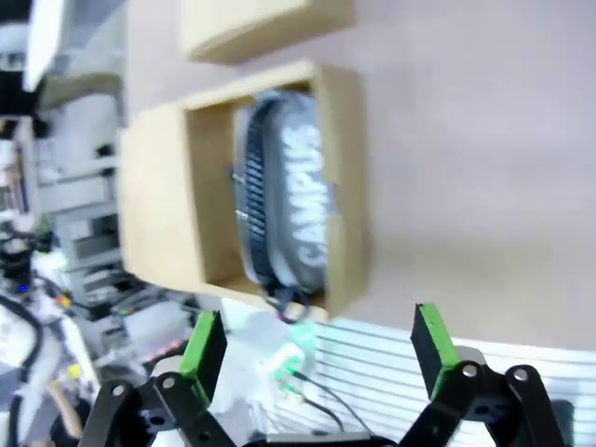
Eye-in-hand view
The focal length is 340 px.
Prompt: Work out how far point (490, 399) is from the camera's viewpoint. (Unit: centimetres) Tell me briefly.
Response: Point (490, 399) sits about 8.0 cm away.

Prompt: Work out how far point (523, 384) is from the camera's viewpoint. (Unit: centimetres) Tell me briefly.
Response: Point (523, 384) sits about 7.7 cm away.

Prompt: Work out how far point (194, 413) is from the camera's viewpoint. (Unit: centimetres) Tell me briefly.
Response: Point (194, 413) sits about 7.7 cm away.

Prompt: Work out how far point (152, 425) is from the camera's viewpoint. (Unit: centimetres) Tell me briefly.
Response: Point (152, 425) sits about 8.6 cm away.

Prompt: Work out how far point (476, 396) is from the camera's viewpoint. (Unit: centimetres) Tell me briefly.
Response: Point (476, 396) sits about 8.1 cm away.

